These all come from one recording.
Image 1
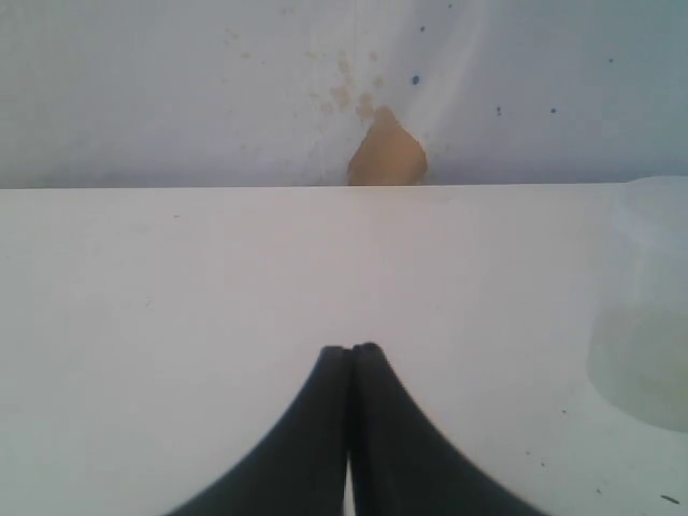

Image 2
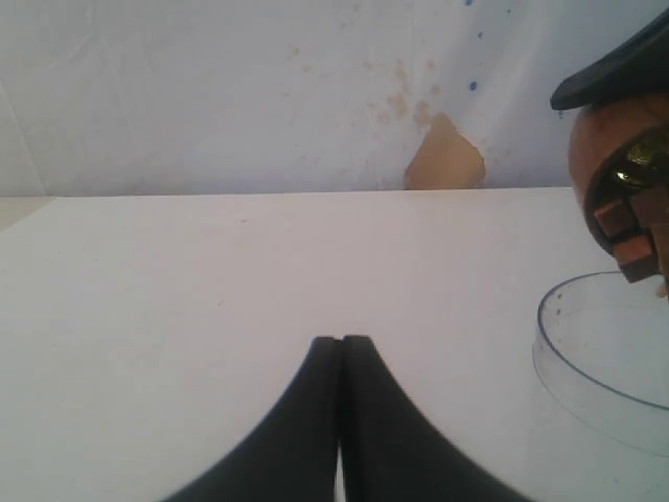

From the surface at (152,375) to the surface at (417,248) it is 0.255 metres.
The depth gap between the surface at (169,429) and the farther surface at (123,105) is 0.303 metres.
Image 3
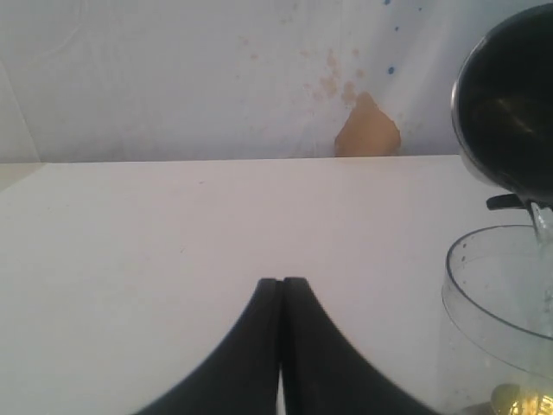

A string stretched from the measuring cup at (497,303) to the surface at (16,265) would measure 0.407 metres.
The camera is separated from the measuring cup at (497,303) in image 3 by 0.294 metres.
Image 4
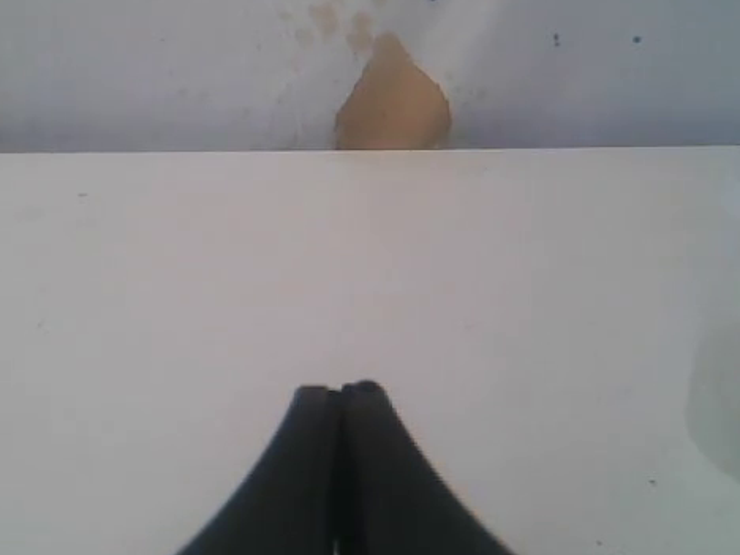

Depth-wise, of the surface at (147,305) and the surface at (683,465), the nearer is the surface at (683,465).
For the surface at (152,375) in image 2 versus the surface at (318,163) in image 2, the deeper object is the surface at (318,163) in image 2.
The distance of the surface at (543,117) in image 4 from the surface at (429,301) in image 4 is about 0.274 metres.
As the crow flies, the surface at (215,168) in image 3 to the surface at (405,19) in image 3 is 0.312 metres.
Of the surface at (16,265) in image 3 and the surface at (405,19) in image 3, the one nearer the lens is the surface at (16,265) in image 3.
